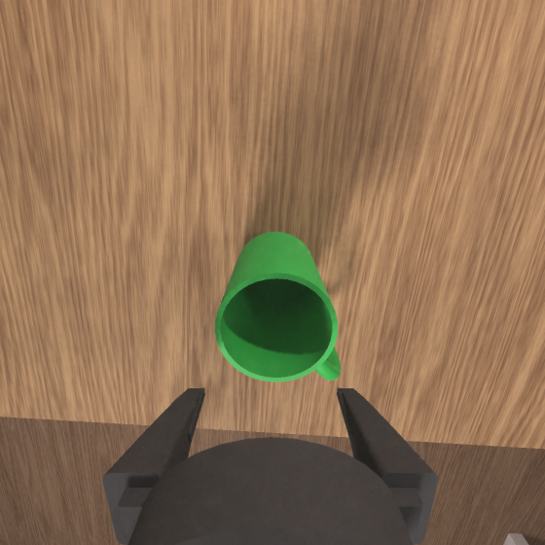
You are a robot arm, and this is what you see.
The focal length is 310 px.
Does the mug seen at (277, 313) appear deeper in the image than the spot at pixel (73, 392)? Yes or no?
No
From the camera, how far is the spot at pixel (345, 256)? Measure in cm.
About 25.8 centimeters from the camera.
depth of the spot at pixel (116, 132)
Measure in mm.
I'd say 228 millimeters.
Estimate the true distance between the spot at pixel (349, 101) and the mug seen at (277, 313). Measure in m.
It's about 0.166 meters.
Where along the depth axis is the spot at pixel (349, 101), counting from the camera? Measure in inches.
The camera is 8.7 inches from the spot at pixel (349, 101).
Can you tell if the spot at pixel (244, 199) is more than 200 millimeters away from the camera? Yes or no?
Yes
